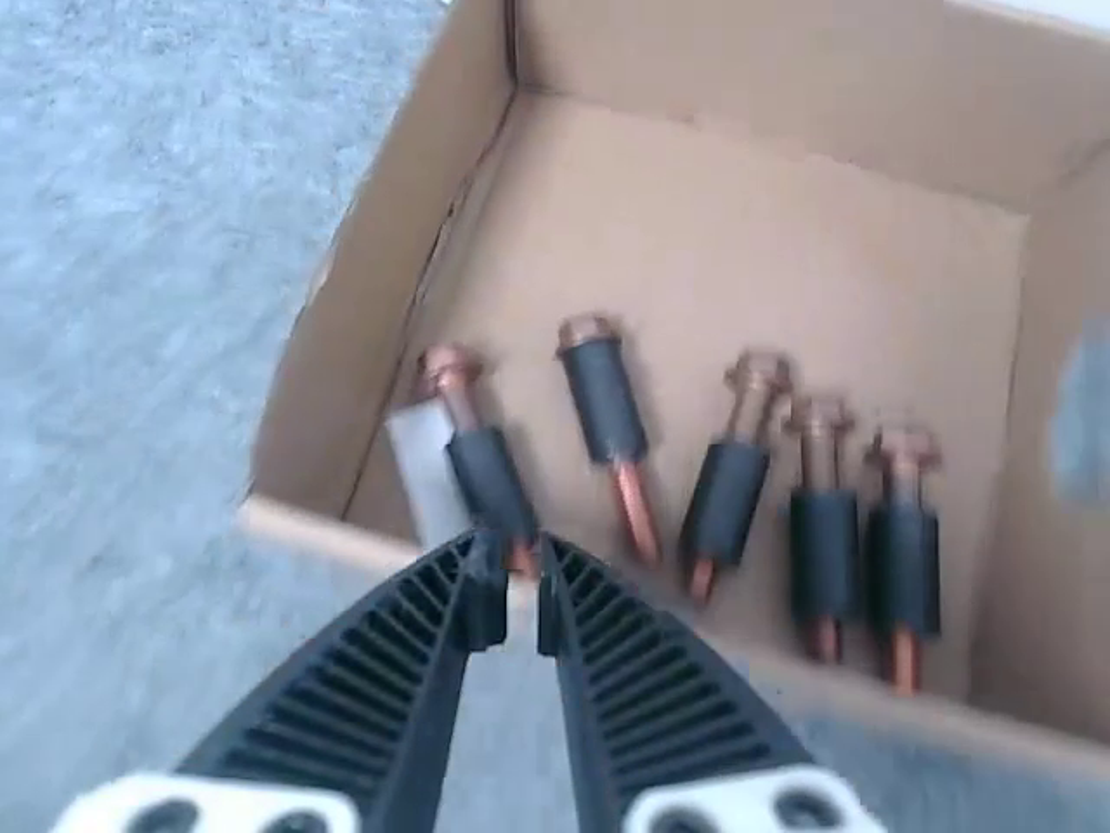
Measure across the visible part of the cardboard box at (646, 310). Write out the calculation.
Real span ≈ 20.3 cm
Opposite edges: (331, 250), (1055, 390)
Apparent span = √((1055 - 331)² + (390 - 250)²) = 737 px
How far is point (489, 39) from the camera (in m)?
0.23
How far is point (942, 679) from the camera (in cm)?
21.8
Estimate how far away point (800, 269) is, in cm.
25.4
